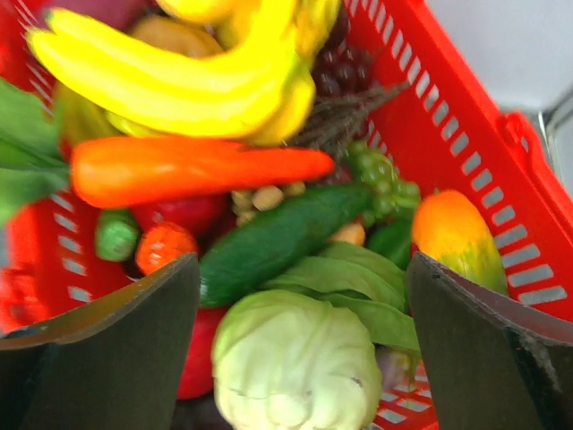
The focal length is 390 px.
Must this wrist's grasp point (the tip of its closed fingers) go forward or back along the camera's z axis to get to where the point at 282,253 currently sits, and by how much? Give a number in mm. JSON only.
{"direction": "forward", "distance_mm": 119}

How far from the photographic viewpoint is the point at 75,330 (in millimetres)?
78

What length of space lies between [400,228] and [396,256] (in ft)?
0.120

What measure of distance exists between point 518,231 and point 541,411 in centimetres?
23.7

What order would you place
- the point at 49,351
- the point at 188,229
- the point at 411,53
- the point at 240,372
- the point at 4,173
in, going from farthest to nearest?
the point at 411,53 → the point at 188,229 → the point at 4,173 → the point at 240,372 → the point at 49,351

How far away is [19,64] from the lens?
27.0 cm

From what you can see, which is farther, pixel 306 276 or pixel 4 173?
pixel 306 276

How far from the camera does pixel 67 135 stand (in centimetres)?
25.4

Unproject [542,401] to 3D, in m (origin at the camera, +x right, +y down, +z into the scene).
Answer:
(0.043, 0.032, 0.062)

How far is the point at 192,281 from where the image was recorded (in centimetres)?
14.1

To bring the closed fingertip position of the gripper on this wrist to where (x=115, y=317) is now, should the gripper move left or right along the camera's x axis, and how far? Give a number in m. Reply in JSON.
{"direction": "left", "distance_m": 0.044}

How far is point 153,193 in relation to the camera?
245mm

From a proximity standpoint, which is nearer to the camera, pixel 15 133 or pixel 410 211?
pixel 15 133

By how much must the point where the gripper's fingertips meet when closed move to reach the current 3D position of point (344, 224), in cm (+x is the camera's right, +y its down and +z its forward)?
(4.0, -1.0, 15.7)

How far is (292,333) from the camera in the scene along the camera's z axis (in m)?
0.195

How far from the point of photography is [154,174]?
0.792ft

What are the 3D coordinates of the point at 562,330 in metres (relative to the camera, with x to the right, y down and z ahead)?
(0.055, 0.023, 0.073)

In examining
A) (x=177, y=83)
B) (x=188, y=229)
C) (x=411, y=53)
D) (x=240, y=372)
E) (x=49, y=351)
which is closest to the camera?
(x=49, y=351)

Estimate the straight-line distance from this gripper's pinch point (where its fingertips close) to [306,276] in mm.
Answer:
128

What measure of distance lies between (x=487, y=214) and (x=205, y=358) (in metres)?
0.227

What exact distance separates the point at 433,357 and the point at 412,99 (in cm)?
27.2

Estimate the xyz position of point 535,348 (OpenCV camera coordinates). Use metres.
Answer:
(0.043, 0.023, 0.064)

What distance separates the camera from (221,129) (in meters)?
0.262

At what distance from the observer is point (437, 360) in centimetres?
11.3

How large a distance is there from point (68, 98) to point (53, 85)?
2.2 cm

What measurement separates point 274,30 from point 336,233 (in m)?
0.178

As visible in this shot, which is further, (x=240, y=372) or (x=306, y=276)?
(x=306, y=276)
